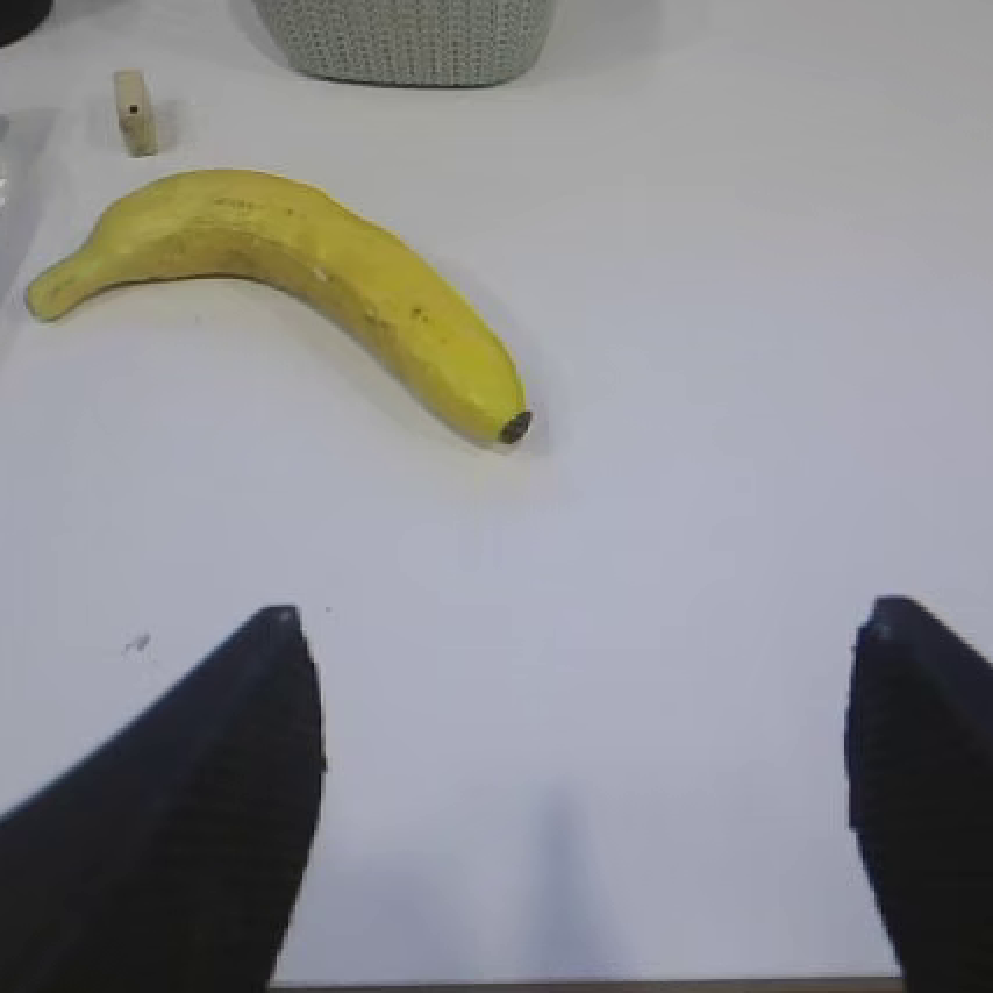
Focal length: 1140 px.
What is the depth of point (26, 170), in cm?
48.5
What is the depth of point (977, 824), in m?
0.09
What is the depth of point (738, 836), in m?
0.33
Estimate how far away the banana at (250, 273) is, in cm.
44.0
